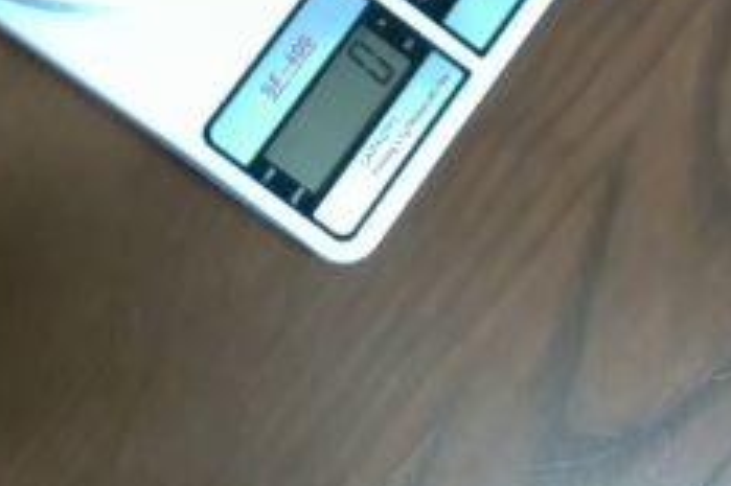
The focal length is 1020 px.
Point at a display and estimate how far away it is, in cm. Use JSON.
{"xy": [362, 79], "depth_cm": 31.0}
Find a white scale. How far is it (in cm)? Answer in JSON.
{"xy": [299, 23], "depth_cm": 30.8}
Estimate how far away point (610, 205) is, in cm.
32.7
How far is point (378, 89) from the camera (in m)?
0.311
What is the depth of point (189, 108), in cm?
30.4
